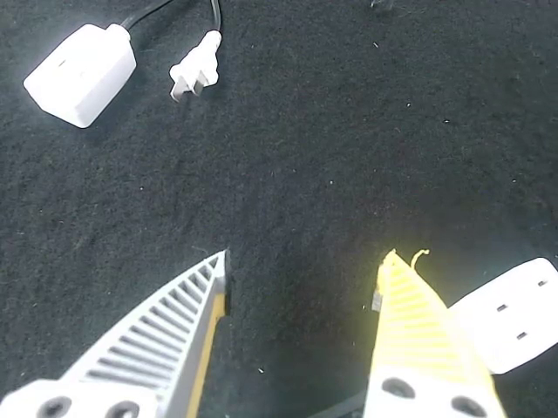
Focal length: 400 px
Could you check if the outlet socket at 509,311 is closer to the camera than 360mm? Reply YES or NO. YES
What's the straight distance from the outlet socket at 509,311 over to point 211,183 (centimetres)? Looks like 13.9cm.
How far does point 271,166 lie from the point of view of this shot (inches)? Roughly 7.9in.
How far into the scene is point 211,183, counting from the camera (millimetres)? 194mm from the camera.
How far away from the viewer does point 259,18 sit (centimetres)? I'd estimate 24.5cm.
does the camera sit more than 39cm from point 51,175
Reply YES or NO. NO
